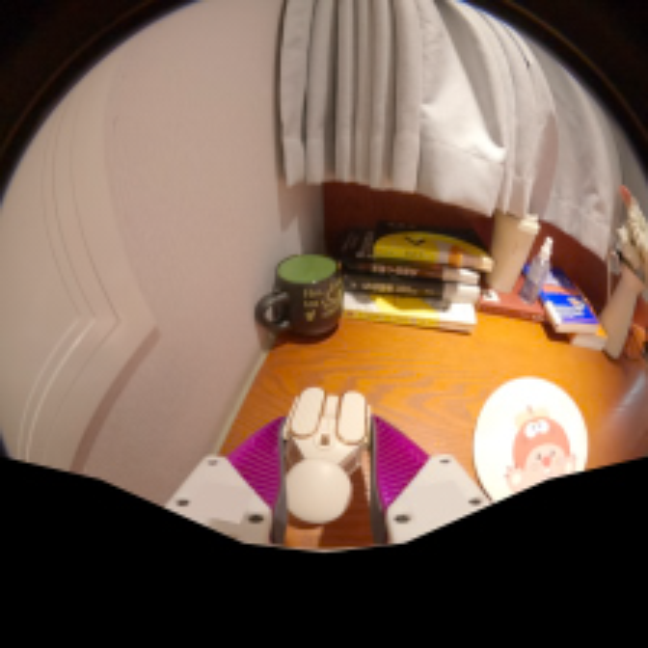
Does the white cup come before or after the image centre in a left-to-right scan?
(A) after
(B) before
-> (A)
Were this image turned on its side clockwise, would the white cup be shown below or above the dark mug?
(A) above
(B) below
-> (B)
